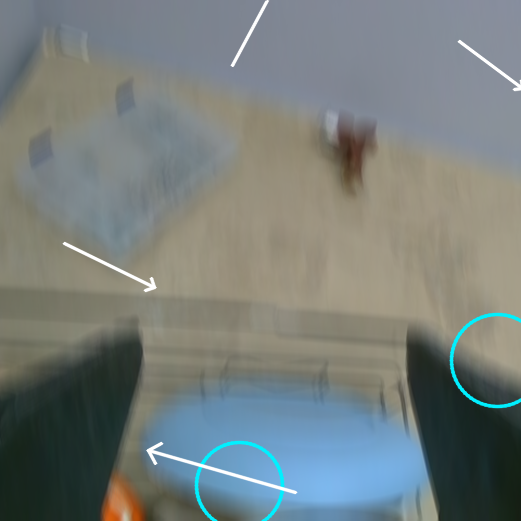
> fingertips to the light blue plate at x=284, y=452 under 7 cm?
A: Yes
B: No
B
